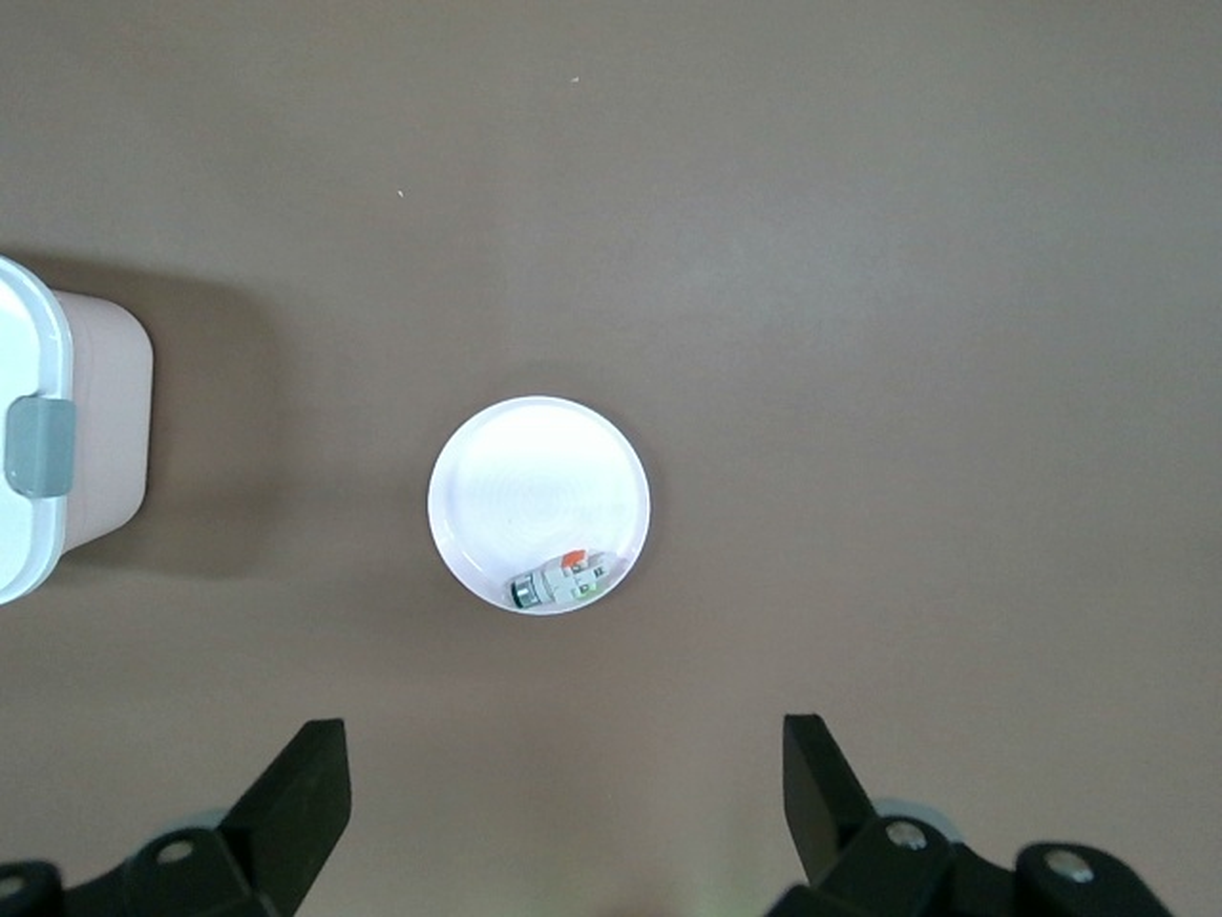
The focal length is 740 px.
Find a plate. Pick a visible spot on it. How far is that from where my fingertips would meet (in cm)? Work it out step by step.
Where the fingertips would meet: pixel (566, 730), depth ≈ 16.4 cm
Plate: pixel (537, 482), depth ≈ 62.3 cm
Forward = object depth - fingertip depth = 62.3 - 16.4 = 45.9 cm
Right of the fingertips ≈ -5.5 cm
Down from the fingertips ≈ -4.2 cm
Total distance = √(forward² + right² + down²) = √(45.9² + (-5.5)² + (-4.2)²) = 46.4 cm
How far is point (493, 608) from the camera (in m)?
0.645
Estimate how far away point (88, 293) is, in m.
0.613
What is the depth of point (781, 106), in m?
0.585
